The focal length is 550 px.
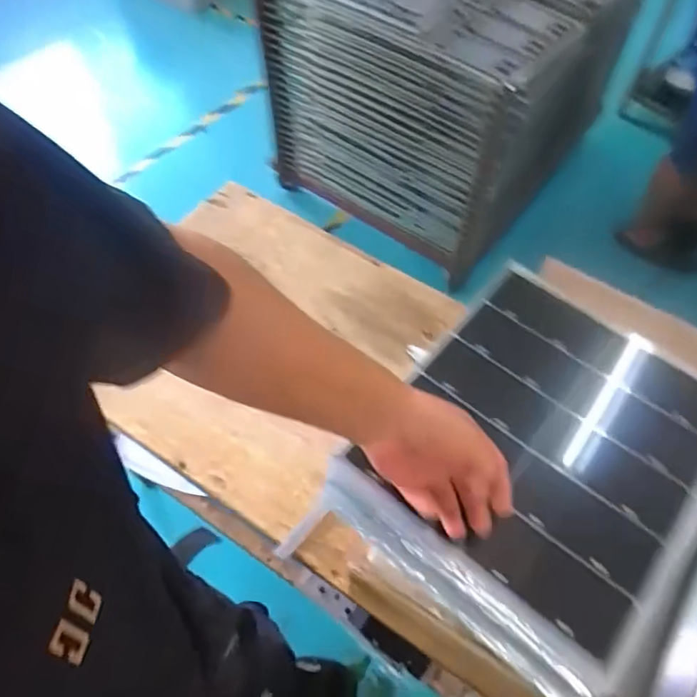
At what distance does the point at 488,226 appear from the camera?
4.646ft

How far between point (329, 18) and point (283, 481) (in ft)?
3.38

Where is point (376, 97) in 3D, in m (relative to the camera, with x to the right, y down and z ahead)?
(0.072, -0.607, 1.343)

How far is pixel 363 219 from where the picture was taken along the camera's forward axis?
164.5 cm

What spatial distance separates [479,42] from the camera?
3.915ft

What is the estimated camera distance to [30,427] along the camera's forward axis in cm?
27.7

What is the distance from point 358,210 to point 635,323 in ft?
3.54

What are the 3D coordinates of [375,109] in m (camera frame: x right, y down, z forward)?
(0.070, -0.590, 1.373)

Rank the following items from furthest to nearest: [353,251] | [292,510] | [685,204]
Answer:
[685,204] > [353,251] > [292,510]

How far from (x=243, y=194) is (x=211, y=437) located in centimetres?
48.4

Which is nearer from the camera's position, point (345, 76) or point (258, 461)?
point (258, 461)

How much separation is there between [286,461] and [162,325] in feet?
1.69

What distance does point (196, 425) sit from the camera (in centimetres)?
80.7

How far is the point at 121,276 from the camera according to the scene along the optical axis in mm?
295

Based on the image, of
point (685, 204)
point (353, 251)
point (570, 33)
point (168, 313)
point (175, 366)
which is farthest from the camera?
point (685, 204)

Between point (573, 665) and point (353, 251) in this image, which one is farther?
point (353, 251)

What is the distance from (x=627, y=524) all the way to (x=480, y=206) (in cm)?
104.3

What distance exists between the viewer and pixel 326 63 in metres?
1.36

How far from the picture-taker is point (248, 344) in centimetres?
39.4

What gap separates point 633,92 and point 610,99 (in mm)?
95

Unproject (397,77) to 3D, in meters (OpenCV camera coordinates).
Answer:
(0.115, -0.619, 1.266)

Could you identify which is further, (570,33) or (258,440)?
(570,33)

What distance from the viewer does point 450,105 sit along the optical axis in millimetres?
1249
